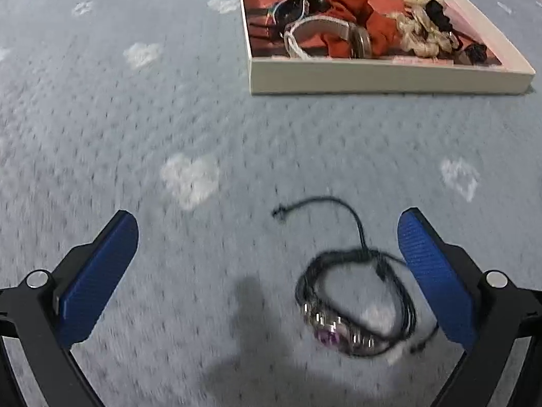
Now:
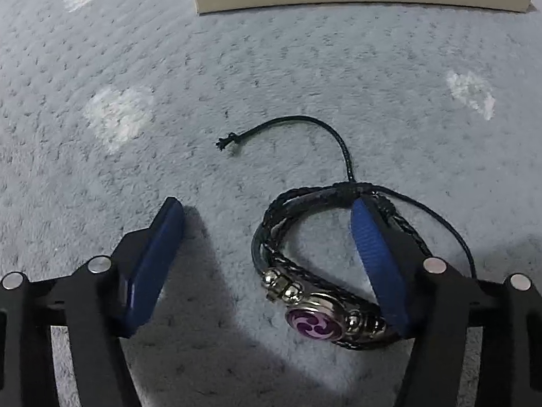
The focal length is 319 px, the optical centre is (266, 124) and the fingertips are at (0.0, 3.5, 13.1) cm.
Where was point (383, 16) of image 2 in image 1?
[398, 107]
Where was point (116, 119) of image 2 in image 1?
[189, 184]
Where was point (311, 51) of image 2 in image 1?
[339, 140]
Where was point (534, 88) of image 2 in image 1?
[514, 171]
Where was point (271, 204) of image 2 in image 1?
[309, 260]
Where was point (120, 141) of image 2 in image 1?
[193, 203]
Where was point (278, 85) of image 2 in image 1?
[314, 169]
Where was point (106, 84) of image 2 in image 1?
[177, 150]
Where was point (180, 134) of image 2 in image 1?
[241, 202]
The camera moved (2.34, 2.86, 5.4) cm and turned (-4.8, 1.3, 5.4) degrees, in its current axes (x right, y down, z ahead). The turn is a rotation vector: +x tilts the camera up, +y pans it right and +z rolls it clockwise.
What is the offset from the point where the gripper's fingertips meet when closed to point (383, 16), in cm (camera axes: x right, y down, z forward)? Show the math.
Match in image 1: (398, 107)
Lens distortion: too large to triangulate
Estimated depth ≈ 20.1 cm
Right of the camera ≈ 8.1 cm
Down from the camera ≈ -7.4 cm
Offset = (right, down, depth) - fingertips = (8.1, -7.4, 20.1) - (0.0, 3.5, 13.1) = (8.1, -10.9, 7.0) cm
If I closed now, would that point be between the fingertips? no
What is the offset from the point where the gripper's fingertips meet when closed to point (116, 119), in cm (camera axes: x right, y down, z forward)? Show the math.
Match in image 1: (189, 184)
Lens distortion: too large to triangulate
Estimated depth ≈ 14.5 cm
Right of the camera ≈ -7.4 cm
Down from the camera ≈ -0.2 cm
Offset = (right, down, depth) - fingertips = (-7.4, -0.2, 14.5) - (0.0, 3.5, 13.1) = (-7.4, -3.7, 1.4) cm
If I closed now, would that point be between the fingertips? no
